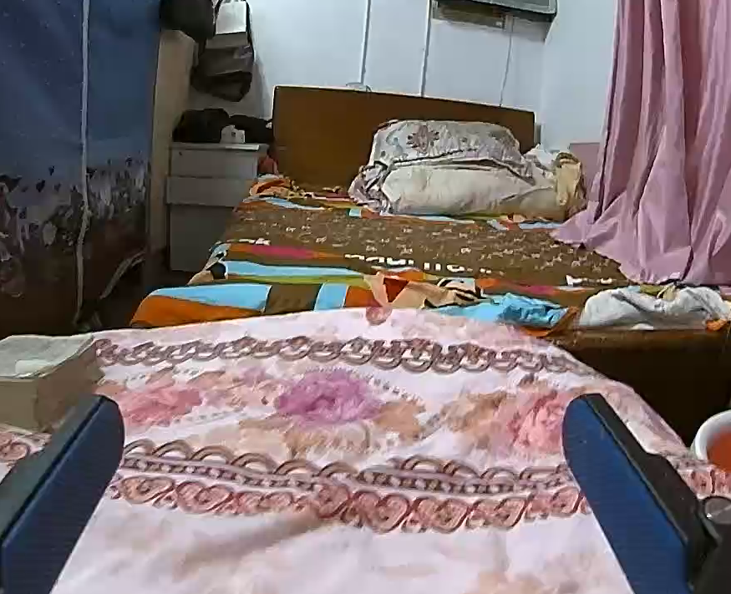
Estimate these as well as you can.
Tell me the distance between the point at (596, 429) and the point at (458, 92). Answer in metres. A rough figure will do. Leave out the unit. 2.83
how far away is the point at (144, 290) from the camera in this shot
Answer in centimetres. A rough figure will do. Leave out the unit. 189
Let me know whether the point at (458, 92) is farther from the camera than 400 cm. no
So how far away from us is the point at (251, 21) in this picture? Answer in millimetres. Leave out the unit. 2424
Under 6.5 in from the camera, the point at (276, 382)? no
